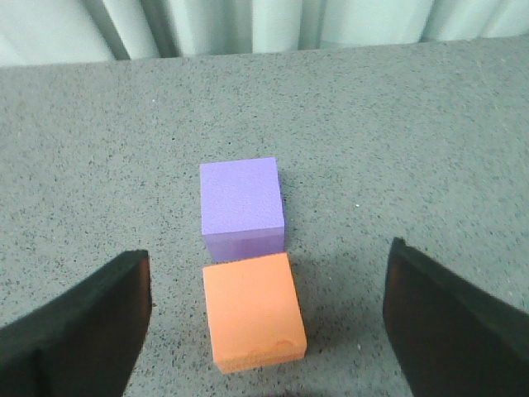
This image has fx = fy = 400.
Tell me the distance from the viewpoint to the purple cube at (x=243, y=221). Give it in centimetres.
29 cm

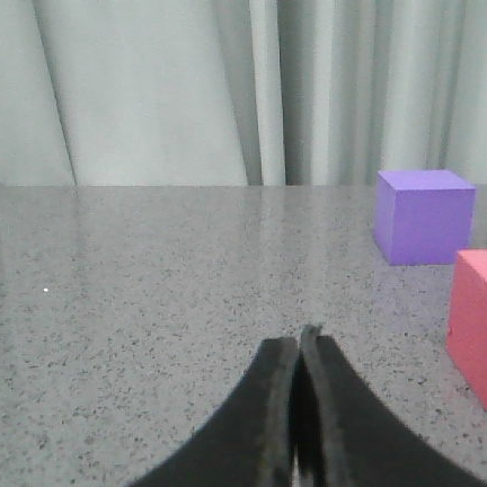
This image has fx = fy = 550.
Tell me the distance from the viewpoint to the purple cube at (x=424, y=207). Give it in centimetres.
41 cm

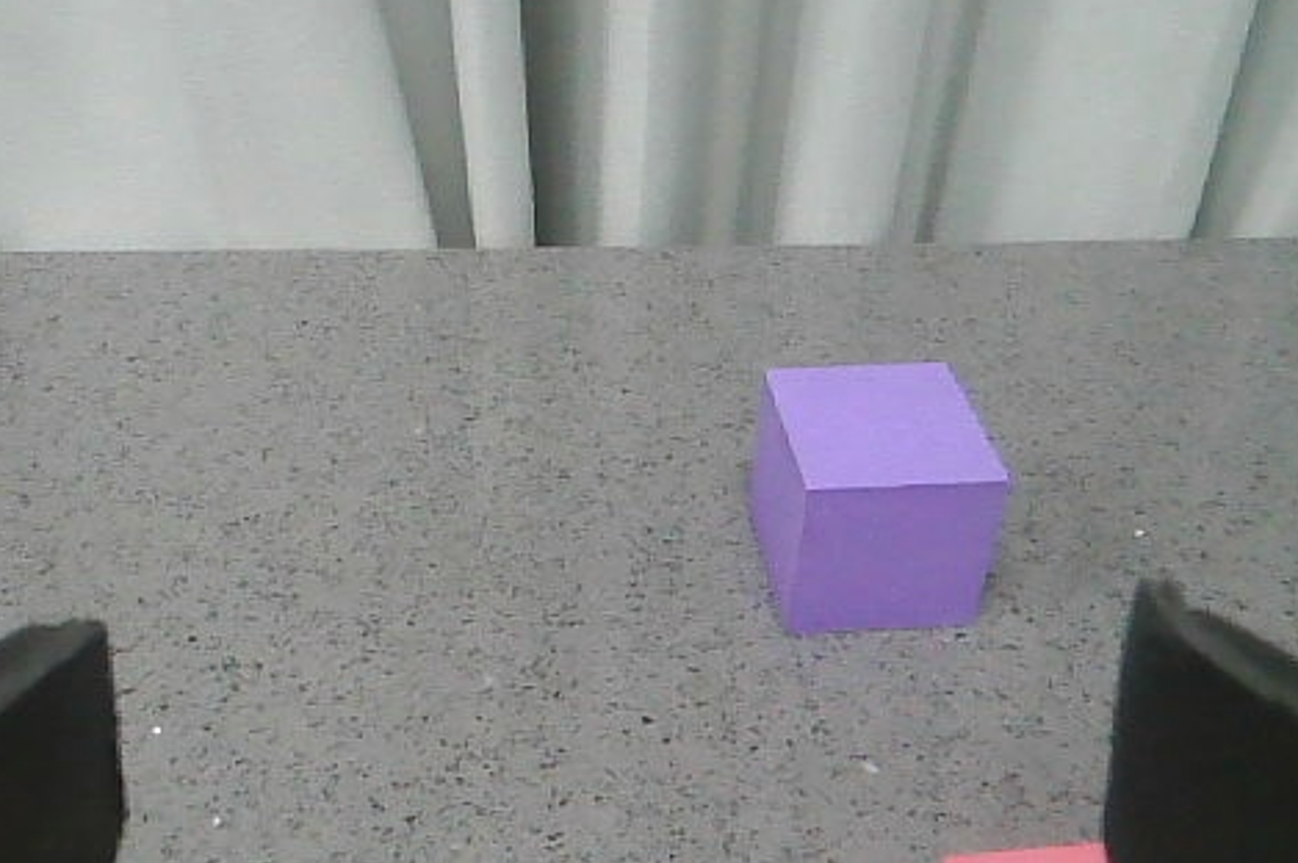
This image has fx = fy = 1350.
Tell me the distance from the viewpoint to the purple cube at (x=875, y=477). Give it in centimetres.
39 cm

